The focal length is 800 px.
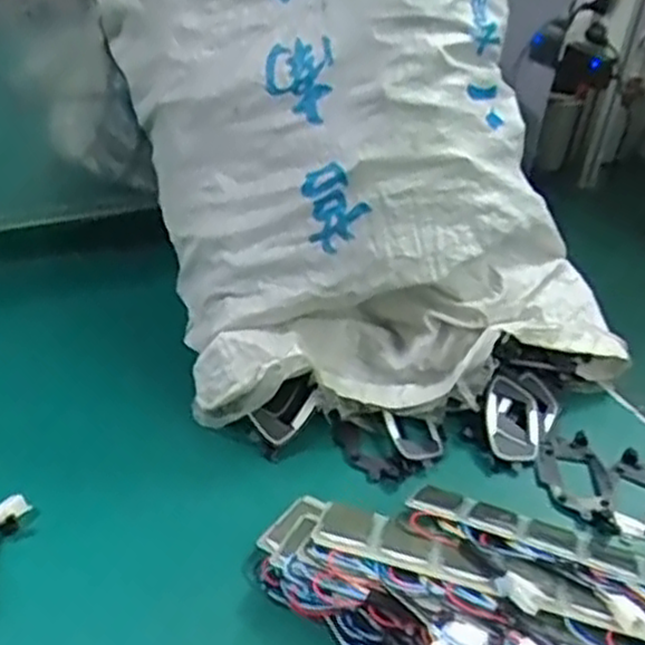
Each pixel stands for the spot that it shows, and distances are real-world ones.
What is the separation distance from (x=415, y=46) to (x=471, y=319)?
0.913ft

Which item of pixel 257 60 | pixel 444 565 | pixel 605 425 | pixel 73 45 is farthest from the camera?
pixel 73 45

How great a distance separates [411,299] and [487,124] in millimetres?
195

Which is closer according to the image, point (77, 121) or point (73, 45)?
point (73, 45)

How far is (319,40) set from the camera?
759mm

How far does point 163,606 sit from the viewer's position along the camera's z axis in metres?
0.66

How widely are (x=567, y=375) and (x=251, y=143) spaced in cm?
44.7

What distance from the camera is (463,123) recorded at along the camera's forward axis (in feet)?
2.57

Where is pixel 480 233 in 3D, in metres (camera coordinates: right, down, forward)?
(0.157, -0.088, 0.798)

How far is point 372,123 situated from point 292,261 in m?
0.15

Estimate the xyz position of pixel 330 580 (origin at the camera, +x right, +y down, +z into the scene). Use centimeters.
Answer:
(0.6, 19.9, 63.0)

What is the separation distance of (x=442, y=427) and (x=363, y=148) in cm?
30.2

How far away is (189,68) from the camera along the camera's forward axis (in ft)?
2.65

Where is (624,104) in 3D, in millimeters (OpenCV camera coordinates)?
(533, -385, 1411)

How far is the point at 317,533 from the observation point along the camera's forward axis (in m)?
0.65

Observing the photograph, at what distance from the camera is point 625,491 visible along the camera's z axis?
81.2cm

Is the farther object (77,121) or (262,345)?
(77,121)

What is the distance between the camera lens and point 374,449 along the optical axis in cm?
82.1

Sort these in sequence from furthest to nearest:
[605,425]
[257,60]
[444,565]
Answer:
[605,425] > [257,60] > [444,565]

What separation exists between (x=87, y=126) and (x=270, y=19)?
464 millimetres

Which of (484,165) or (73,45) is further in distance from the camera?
(73,45)

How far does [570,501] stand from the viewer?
30.82 inches

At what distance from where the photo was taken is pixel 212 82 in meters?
0.79
